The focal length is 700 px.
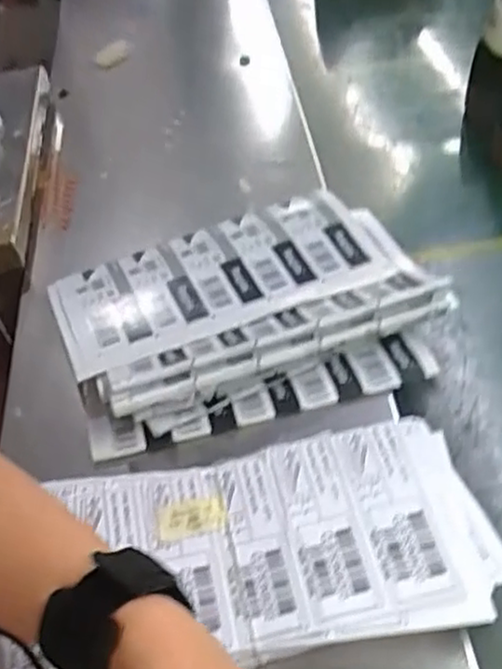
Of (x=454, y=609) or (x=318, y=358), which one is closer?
(x=454, y=609)

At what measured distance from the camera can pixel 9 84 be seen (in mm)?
793

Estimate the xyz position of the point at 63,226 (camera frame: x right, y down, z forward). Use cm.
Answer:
(-17.2, -9.1, 68.6)

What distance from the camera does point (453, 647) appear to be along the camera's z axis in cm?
34.0

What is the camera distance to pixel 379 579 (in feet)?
1.14

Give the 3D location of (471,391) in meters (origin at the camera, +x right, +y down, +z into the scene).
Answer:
(0.155, 0.043, 0.499)

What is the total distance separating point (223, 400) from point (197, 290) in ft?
0.37

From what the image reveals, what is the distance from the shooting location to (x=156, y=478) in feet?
1.36

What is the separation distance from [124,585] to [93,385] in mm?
268

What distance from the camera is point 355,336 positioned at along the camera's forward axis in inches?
18.90

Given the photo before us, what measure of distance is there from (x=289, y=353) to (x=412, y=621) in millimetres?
200

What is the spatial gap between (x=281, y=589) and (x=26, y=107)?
0.60 m

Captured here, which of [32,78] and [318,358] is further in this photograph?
[32,78]

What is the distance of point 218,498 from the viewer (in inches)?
15.72

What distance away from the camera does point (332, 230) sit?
0.58 meters

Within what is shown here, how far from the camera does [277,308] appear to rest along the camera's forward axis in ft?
1.69

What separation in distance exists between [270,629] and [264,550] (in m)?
0.05

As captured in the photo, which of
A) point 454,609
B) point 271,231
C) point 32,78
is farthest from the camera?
point 32,78

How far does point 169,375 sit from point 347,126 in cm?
51.2

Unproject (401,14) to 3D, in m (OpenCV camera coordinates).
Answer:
(0.201, -0.407, 1.065)

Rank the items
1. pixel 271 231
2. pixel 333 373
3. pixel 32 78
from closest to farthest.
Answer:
1. pixel 333 373
2. pixel 271 231
3. pixel 32 78

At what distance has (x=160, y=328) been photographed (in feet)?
1.70
